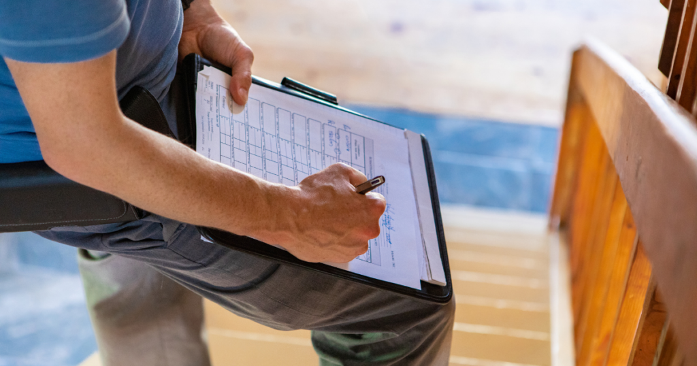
Depth to the white paper form @ (307, 152), please. Report lengths in cm.
=> around 92.5 cm
What's the overall length of the white paper form @ (307, 152)? Report lengths in cm.
=> around 31.1 cm
What's the distance from my viewpoint to the gray trousers @ (247, 290)? Report lengths in cm.
=> around 88.8 cm
Estimate how far the white paper form @ (307, 152) lies from the gray trousers @ (247, 290) in the physical scene. Report lengths in cm.
=> around 16.6 cm
